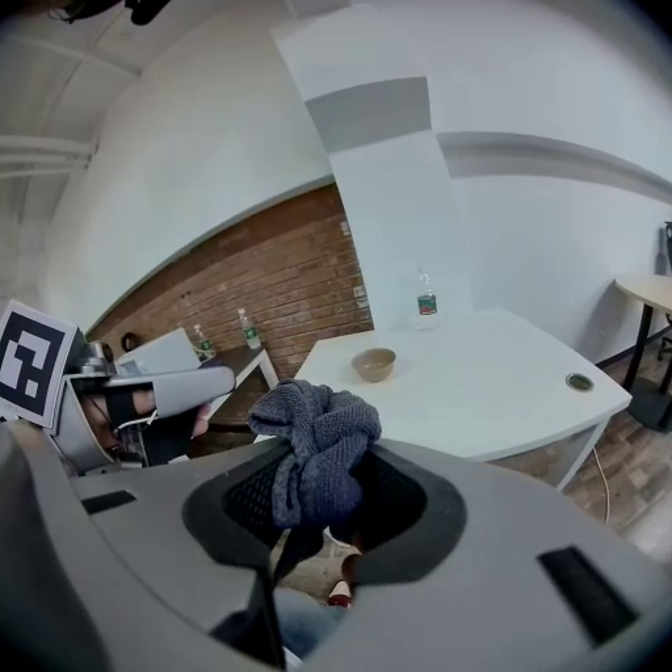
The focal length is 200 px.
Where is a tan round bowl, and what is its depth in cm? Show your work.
Position in the image: (376, 362)
Opposite edges: (352, 364), (393, 364)
Span in the image = 393 − 352 = 41 px
Actual span ≈ 10.3 cm
Distance from the camera = focal length × actual span / span in the image = 200 × 10.3 / 41 = 50.2 cm
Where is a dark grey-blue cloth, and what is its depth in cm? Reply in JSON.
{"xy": [331, 428], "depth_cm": 8.7}
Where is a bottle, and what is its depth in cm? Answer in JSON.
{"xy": [250, 332], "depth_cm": 100.4}
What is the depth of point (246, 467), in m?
0.065
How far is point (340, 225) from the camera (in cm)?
77.8
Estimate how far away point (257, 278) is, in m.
0.921
